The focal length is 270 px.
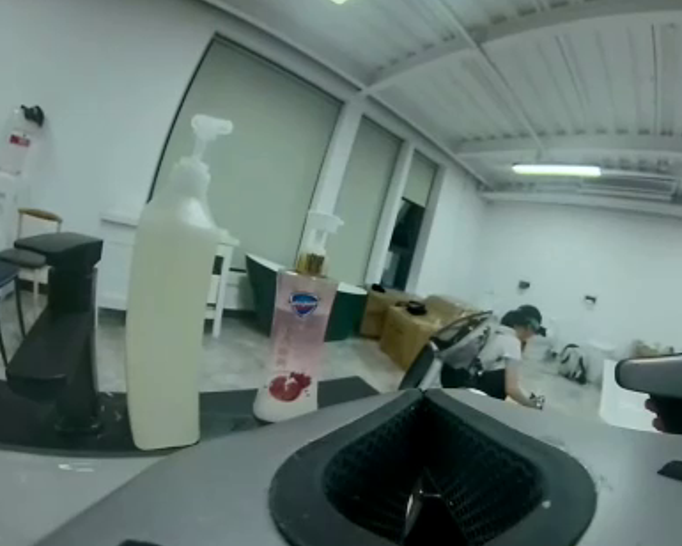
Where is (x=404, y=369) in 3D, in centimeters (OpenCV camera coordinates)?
(53.9, 87.5, 229.4)

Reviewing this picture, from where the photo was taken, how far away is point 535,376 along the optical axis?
2528mm

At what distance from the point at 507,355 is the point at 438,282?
2867 millimetres

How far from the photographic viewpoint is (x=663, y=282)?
194.8cm

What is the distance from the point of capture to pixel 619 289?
2488mm

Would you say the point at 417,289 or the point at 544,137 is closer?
the point at 544,137

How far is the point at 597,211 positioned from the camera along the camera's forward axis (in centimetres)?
281.9

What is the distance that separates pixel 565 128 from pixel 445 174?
76.43 inches

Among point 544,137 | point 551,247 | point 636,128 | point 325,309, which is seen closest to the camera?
point 325,309

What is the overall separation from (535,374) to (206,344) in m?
3.437

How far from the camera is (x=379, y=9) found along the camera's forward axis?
1.675 metres

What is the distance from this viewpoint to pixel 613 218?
2605 mm

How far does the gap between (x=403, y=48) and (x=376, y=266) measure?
8.281ft

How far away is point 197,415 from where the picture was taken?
0.245 meters

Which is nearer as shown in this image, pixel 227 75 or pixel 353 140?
pixel 227 75

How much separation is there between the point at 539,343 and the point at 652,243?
7.477 ft

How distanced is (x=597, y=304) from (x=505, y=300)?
60.58 inches

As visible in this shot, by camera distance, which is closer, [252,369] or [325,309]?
[325,309]

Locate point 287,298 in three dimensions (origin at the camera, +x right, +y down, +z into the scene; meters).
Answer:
(-0.057, 0.027, 0.296)

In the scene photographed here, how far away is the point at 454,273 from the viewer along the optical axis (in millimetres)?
4324

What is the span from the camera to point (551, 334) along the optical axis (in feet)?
10.618

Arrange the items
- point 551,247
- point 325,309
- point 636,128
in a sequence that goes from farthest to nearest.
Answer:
point 551,247 → point 636,128 → point 325,309

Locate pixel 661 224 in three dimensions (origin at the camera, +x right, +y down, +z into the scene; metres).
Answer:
(4.347, -0.647, 1.987)
